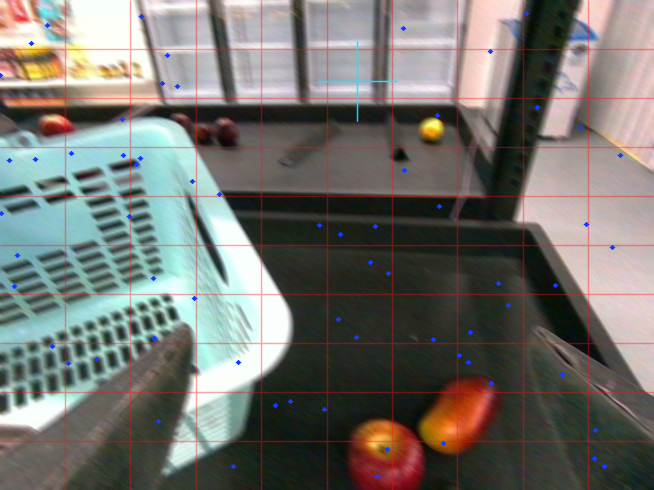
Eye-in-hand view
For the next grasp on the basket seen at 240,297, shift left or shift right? left
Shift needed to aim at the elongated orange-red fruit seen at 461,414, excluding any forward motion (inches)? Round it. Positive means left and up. [-6, -13]
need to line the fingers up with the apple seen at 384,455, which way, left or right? right
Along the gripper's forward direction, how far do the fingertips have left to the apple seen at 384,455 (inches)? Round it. 7
